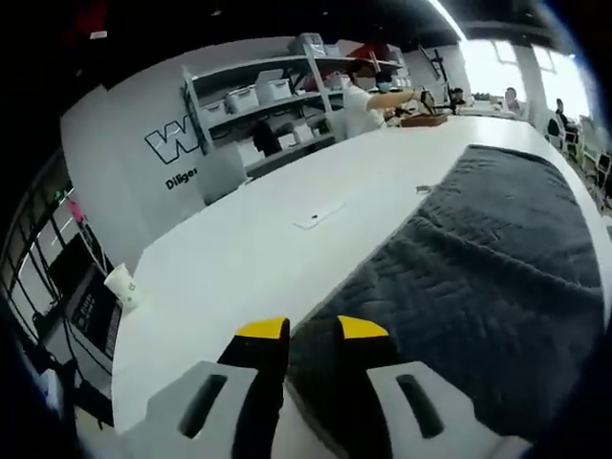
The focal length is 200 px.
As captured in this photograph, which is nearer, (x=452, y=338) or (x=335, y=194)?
(x=452, y=338)

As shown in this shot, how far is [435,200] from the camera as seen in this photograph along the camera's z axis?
0.281m

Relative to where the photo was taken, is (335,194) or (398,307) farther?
(335,194)

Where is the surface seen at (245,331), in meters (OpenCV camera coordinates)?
(-0.032, 0.051, 0.087)

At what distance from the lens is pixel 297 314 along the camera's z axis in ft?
0.647

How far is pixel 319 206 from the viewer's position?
41.0cm

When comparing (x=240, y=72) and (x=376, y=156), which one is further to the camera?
(x=240, y=72)

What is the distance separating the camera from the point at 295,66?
215.9cm

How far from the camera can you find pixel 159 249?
1.812ft

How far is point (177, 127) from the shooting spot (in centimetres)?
182.6

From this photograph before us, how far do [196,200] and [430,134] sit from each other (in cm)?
246.2

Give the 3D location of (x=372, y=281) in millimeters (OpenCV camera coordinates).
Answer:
(65, 54, 196)

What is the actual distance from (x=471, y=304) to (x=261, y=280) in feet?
0.818

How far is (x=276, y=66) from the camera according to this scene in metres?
1.917

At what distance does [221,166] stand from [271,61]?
1396mm

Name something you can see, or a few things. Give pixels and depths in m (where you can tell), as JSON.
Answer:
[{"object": "paper cup", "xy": [122, 284]}, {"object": "dark grey towel", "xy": [478, 269], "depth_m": 0.148}, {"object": "white table", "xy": [259, 249], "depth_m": 0.336}]

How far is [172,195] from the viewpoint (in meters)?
2.009

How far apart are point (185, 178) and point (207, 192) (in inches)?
33.05
